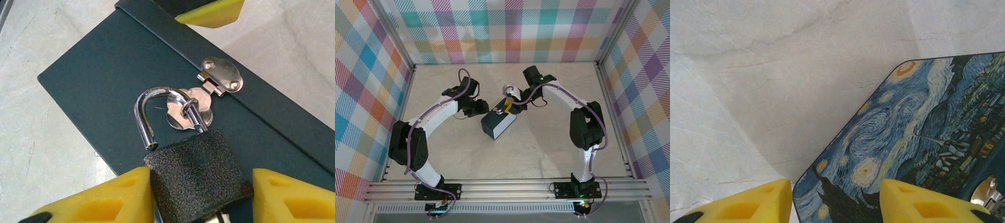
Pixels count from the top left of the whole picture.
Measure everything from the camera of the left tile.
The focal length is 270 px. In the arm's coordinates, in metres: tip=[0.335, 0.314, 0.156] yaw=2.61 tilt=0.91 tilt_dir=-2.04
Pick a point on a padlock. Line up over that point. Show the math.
Padlock: at (195, 181)
Where the gripper would land: (203, 183)
Error right in the image ≈ -0.002 m
Error up in the image ≈ 0.000 m
Image right, in the arm's axes = (cos(yaw), sin(yaw)) = (cos(2.61), sin(2.61)) = (-0.862, 0.507)
Image up, in the arm's axes = (-sin(yaw), cos(yaw)) = (-0.507, -0.862)
Move = error right × image right + error up × image up = -0.002 × (-0.862, 0.507) + 0.000 × (-0.507, -0.862) = (0.002, -0.001) m
Goal = tip + move = (0.335, 0.314) + (0.002, -0.001) = (0.337, 0.313) m
Distance to move = √(0.002² + (-0.001)²) = 0.002 m
Lined up before the move (within 0.02 m)? 0.002 < 0.02, so yes
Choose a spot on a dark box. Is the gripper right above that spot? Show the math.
Dark box: at (107, 75)
Where the gripper would land: (203, 183)
Error right in the image ≈ -0.053 m
Error up in the image ≈ 0.056 m
Image right, in the arm's axes = (cos(yaw), sin(yaw)) = (cos(2.61), sin(2.61)) = (-0.862, 0.507)
Image up, in the arm's axes = (-sin(yaw), cos(yaw)) = (-0.507, -0.862)
Move = error right × image right + error up × image up = -0.053 × (-0.862, 0.507) + 0.056 × (-0.507, -0.862) = (0.017, -0.075) m
Goal = tip + move = (0.335, 0.314) + (0.017, -0.075) = (0.352, 0.239) m
Distance to move = √(0.017² + (-0.075)²) = 0.077 m
Lined up (within 0.02 m)? 0.077 ≥ 0.02, so no
